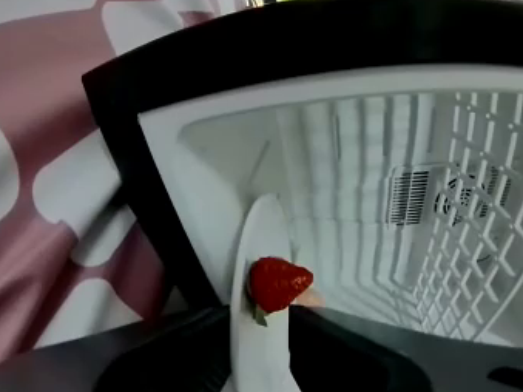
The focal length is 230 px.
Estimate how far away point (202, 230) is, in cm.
10.5
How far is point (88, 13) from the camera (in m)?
0.089
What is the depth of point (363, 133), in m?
0.257
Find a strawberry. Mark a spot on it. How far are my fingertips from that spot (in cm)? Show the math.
Where the fingertips would meet: at (280, 305), depth ≈ 11.0 cm
Strawberry: at (280, 283), depth ≈ 11.9 cm
Forward = object depth - fingertip depth = 11.9 - 11.0 = 0.9 cm
Right of the fingertips ≈ 0.0 cm
Down from the fingertips ≈ -0.8 cm
Distance = √(forward² + right² + down²) = √(0.9² + 0.0² + (-0.8)²) = 1.2 cm
